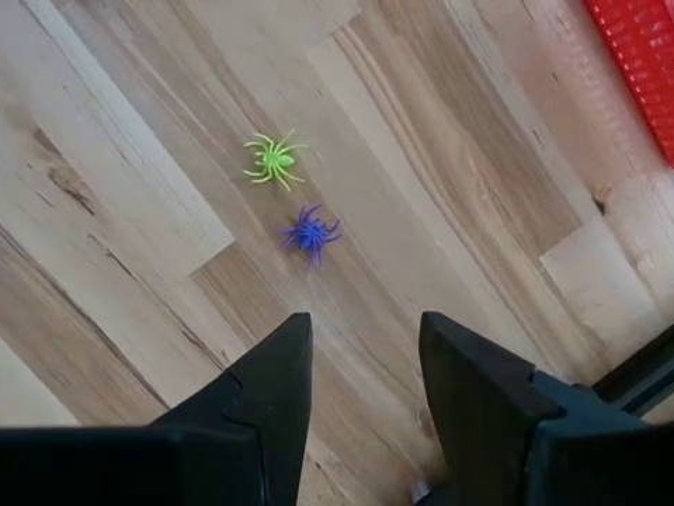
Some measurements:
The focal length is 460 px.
In the image, the sideways direction toward the green spider at [273, 159] for the gripper is left.
Best lateral move for the gripper to clear the purple spider at [311, 232]: right.
